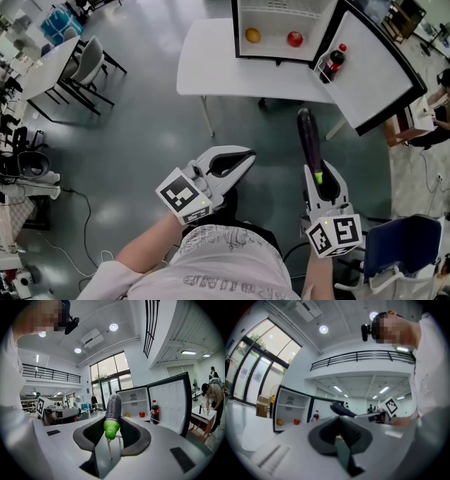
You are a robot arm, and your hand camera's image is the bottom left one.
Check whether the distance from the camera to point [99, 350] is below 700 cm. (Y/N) Y
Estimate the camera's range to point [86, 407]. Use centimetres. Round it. about 361 cm
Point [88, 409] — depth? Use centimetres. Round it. about 364 cm
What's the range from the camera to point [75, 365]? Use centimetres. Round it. about 443 cm
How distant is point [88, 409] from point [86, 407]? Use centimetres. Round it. about 22 cm
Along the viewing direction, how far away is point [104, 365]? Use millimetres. about 4245 mm
